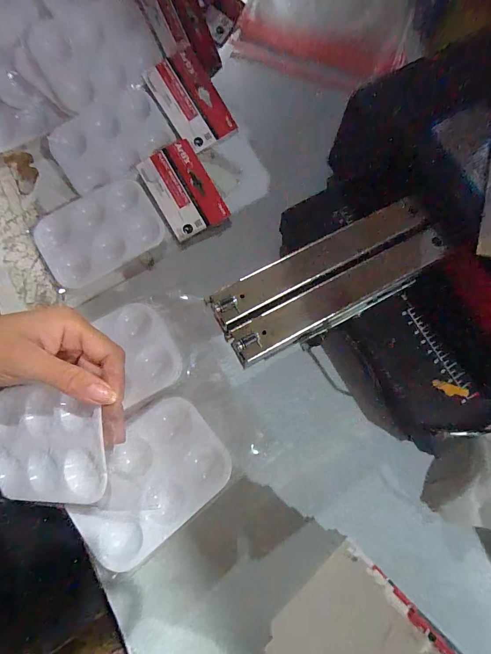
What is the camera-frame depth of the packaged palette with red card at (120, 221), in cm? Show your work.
Edges: (48, 267), (210, 178)
Physical size across the line of sight ≈ 19.8 cm
Apparent size = √((210 − 48)² + (267 − 178)²) = 185 px
Focal length ≈ 340 px
Distance = focal length × physical size ÷ apparent size = 340 × 19.8 ÷ 185 = 36.4 cm
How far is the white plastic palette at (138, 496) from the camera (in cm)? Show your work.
Edges: (83, 540), (209, 426)
Physical size across the line of sight ≈ 13.7 cm
Apparent size = √((209 − 83)² + (540 − 426)²) = 170 px
Distance = focal length × physical size ÷ apparent size = 340 × 13.7 ÷ 170 = 27.4 cm
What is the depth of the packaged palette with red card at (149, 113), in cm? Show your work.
Edges: (66, 178), (216, 89)
Physical size across the line of sight ≈ 19.3 cm
Apparent size = √((216 − 66)² + (178 − 89)²) = 174 px
Distance = focal length × physical size ÷ apparent size = 340 × 19.3 ÷ 174 = 37.7 cm
